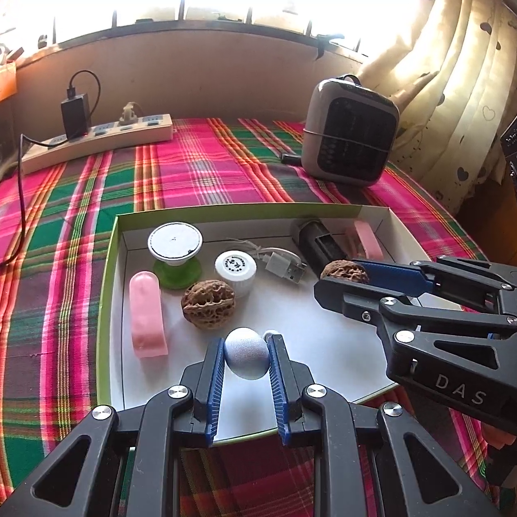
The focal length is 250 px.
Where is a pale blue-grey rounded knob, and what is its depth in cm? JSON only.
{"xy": [247, 361], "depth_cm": 10.7}
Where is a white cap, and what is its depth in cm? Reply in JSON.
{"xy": [236, 266], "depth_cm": 16.0}
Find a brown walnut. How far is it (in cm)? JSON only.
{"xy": [345, 271], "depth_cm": 13.8}
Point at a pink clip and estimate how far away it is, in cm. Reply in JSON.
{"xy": [148, 315], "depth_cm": 12.5}
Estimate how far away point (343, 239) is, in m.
0.22
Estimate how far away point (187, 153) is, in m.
0.30
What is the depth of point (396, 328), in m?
0.09
